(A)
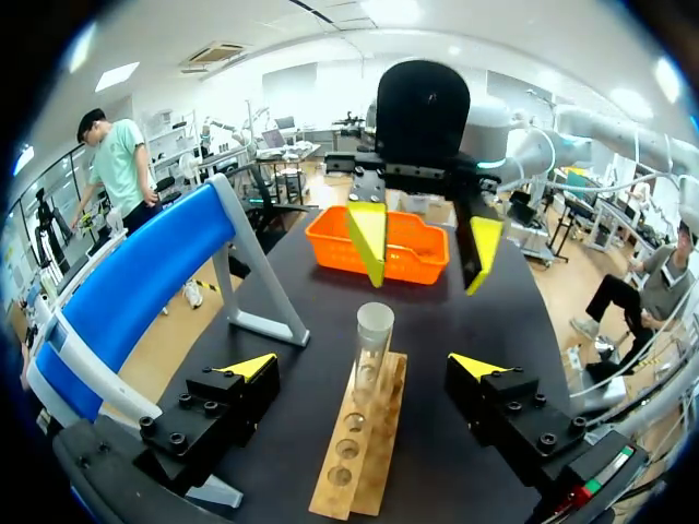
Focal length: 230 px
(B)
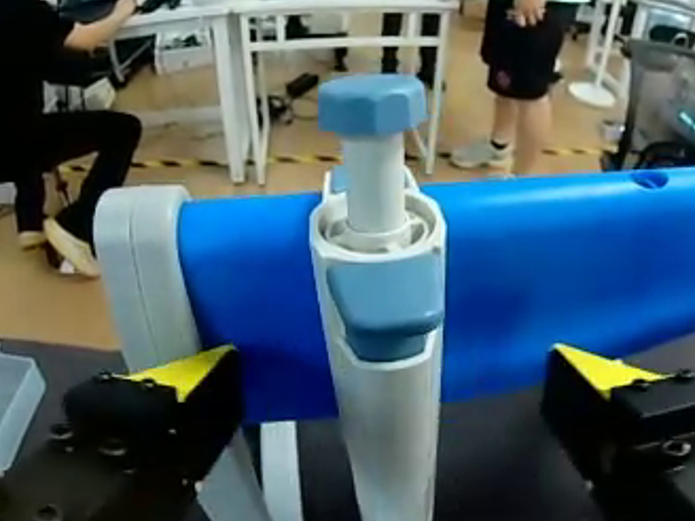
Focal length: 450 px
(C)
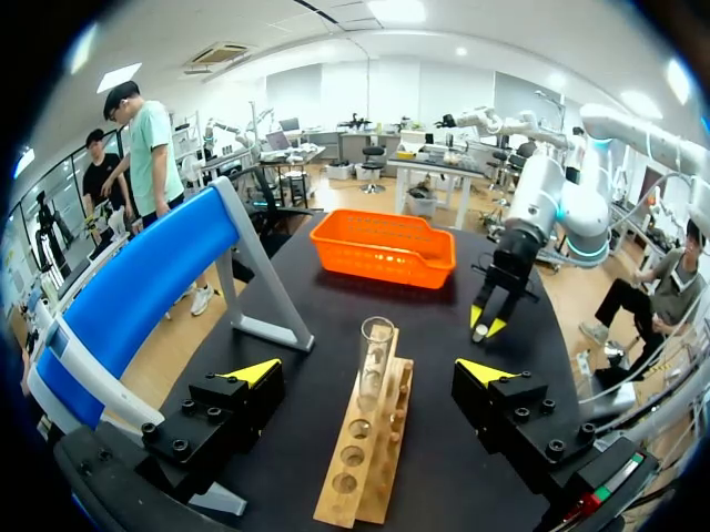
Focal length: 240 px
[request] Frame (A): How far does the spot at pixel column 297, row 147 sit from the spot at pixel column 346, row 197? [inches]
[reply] 44.0
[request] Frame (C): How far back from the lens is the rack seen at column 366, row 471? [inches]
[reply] 6.2
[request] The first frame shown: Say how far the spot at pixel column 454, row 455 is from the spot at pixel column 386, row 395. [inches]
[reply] 5.3
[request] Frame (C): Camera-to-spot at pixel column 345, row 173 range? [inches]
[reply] 136.0
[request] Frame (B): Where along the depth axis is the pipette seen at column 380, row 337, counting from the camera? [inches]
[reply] 3.1
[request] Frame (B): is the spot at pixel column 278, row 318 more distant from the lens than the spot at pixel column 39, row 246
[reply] No
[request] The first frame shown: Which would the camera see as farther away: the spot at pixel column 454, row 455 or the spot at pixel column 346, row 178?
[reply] spot at pixel column 346, row 178
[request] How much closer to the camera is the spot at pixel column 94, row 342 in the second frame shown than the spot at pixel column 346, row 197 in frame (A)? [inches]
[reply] 62.3
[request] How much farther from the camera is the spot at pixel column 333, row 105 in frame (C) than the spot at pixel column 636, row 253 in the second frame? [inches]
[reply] 160.1
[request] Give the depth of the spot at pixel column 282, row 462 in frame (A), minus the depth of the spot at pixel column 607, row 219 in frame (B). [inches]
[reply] 4.0
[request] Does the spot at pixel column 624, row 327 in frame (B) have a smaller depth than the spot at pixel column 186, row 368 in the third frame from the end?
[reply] Yes
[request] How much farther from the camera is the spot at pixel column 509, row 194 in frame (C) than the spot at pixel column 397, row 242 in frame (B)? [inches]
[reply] 134.2
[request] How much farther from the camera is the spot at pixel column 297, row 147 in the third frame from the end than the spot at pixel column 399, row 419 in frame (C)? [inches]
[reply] 62.2
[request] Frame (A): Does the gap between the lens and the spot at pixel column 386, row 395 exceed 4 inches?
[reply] Yes
